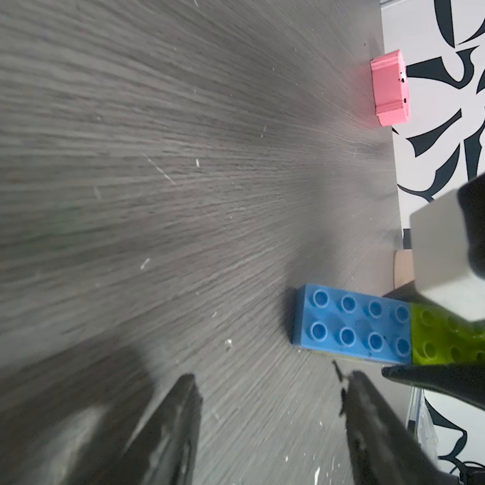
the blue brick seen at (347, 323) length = 6.1 centimeters
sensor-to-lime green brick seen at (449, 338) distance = 16.1 centimeters
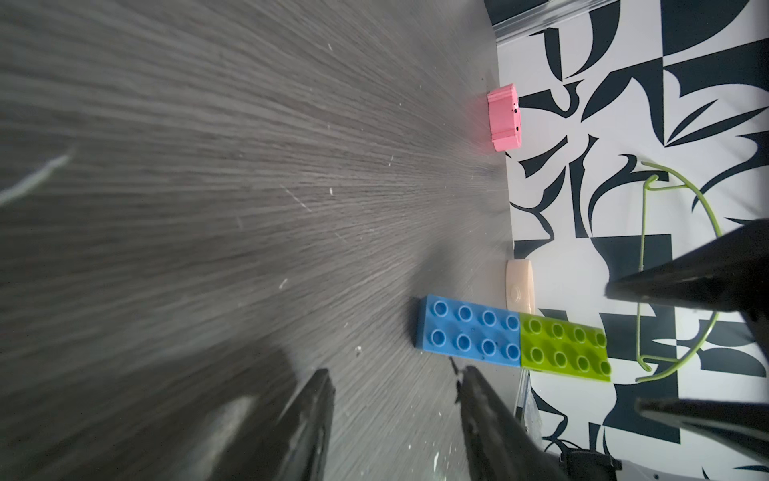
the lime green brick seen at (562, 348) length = 5.4 centimeters
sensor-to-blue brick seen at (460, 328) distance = 15.4 centimeters
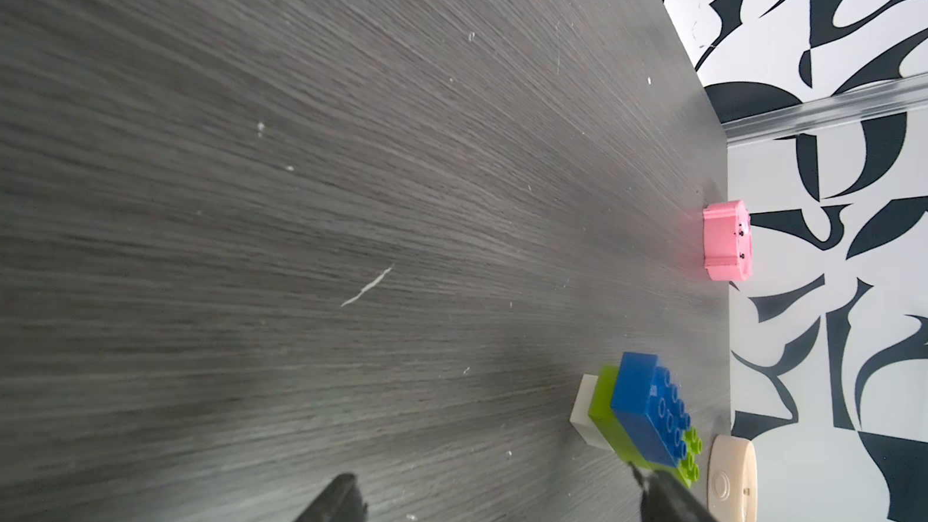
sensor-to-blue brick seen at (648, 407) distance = 19.5 centimeters
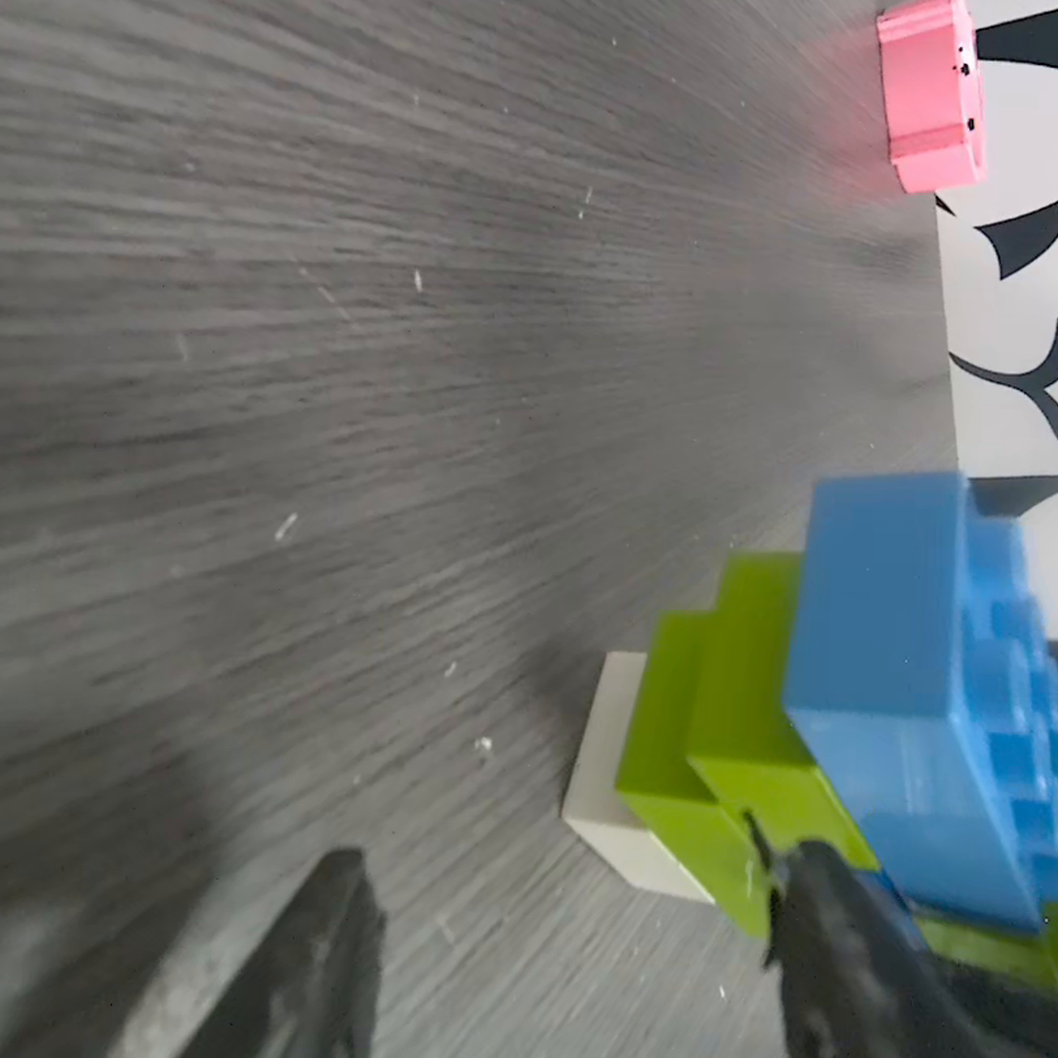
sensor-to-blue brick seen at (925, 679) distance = 9.3 centimeters
